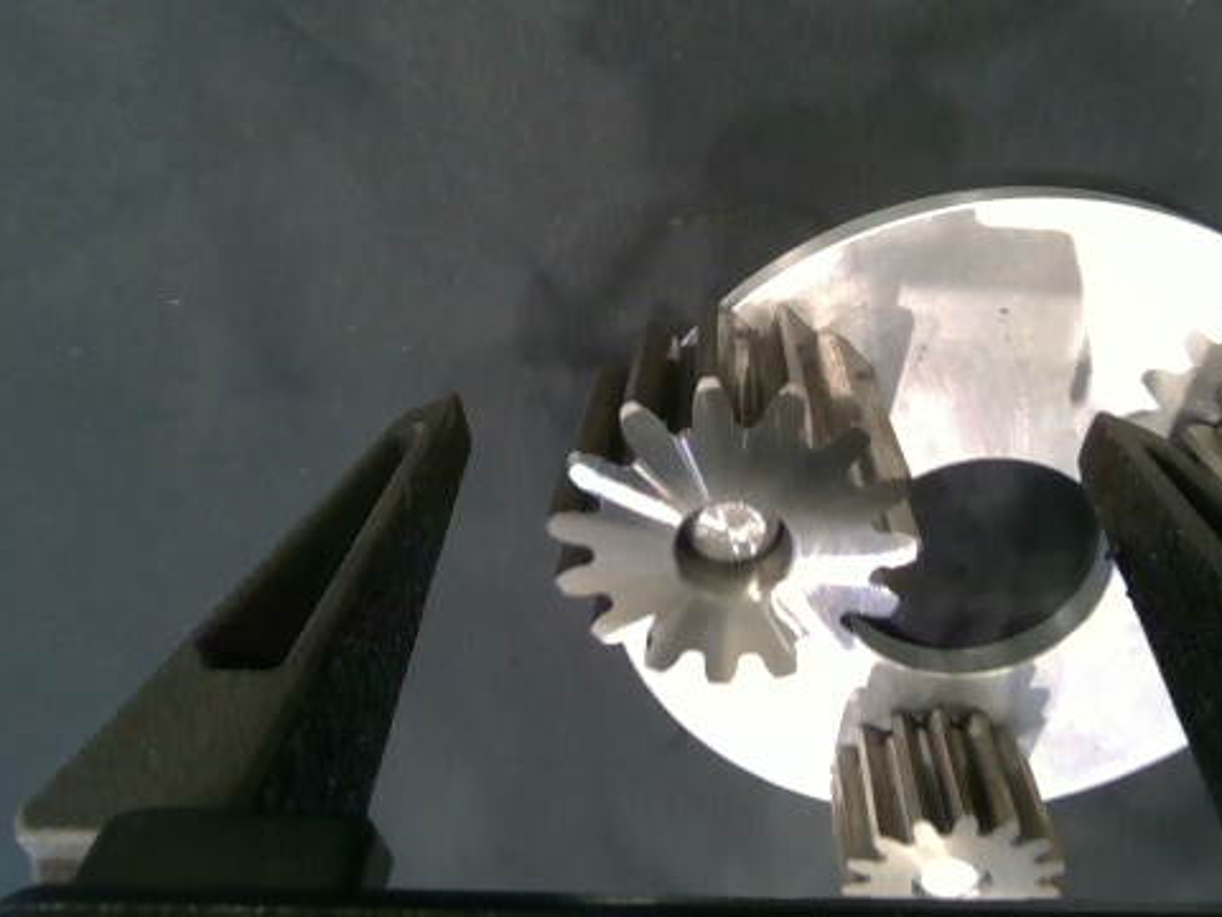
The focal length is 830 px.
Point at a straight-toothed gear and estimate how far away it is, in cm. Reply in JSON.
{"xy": [943, 829], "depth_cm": 15.0}
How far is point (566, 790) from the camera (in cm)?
19.7
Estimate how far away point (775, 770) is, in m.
0.182
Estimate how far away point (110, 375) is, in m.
0.144
